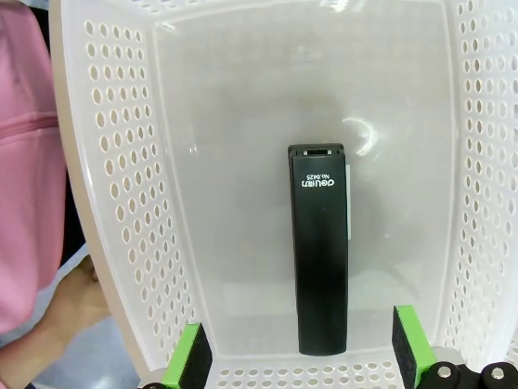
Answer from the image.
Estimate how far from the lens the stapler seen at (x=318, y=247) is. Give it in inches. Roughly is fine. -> Approximately 7 inches.
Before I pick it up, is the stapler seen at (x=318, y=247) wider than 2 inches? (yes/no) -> no
